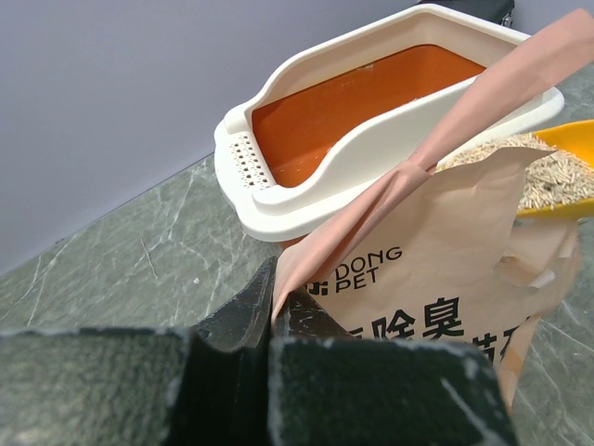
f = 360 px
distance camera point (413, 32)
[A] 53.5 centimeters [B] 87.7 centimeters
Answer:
A
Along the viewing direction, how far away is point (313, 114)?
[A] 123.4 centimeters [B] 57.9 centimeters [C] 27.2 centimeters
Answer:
B
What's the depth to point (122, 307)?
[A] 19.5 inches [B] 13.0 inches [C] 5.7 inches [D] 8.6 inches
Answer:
A
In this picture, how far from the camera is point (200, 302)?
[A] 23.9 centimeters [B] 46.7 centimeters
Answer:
B
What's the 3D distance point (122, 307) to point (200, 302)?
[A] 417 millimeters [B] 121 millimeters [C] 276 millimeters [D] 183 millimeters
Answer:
B
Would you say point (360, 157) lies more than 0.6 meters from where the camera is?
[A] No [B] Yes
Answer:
A
